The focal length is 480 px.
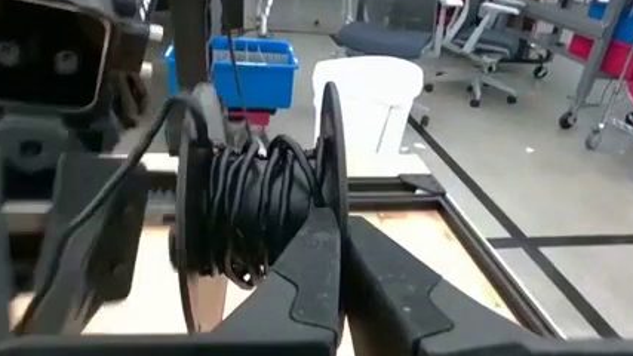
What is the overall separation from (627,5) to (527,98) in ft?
3.032

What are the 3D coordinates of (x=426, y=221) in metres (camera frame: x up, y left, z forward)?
(-0.064, -0.163, 0.729)

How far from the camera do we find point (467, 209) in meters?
2.221

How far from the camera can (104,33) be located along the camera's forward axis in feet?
0.528

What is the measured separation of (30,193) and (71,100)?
0.037 m

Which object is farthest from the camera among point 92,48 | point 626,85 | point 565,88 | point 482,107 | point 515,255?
point 565,88

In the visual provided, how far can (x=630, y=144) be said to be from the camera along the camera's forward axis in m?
3.037

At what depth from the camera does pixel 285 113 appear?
2.753 meters

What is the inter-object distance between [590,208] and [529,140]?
0.734 m

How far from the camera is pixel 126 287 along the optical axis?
178mm

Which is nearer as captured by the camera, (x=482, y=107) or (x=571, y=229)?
(x=571, y=229)

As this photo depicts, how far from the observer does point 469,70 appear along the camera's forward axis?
12.165 feet

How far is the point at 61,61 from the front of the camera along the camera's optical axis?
163 mm

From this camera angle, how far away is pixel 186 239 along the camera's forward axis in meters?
0.121

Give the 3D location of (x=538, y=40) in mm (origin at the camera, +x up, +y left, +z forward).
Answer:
(1048, -1690, 3663)

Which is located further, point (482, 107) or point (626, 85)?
point (482, 107)

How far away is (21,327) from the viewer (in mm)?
119

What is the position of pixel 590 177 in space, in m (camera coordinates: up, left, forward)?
(0.007, -1.471, 2.636)

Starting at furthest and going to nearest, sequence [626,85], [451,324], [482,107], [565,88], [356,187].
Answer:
[565,88], [482,107], [626,85], [356,187], [451,324]

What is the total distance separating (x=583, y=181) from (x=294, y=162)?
2.820 metres

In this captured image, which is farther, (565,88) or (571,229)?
(565,88)

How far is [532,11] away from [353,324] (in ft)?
12.518

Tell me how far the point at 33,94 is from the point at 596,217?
100.16 inches
